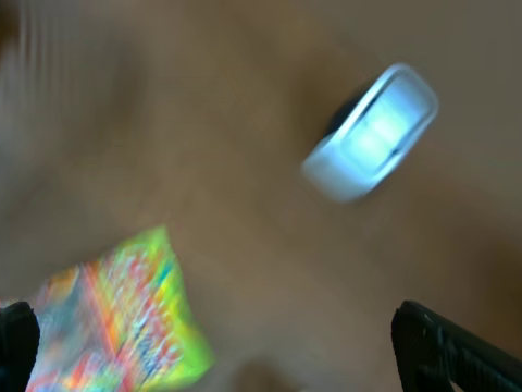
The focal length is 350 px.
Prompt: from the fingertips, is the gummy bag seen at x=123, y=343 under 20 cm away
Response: no

